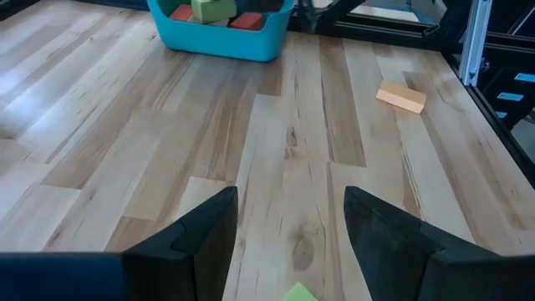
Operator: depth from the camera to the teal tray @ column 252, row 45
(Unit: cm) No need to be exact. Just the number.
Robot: 36
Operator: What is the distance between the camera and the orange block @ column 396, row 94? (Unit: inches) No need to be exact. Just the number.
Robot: 14
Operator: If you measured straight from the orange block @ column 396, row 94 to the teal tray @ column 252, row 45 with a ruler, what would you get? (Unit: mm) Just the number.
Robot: 204
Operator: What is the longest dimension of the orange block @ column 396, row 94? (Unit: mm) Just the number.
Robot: 60
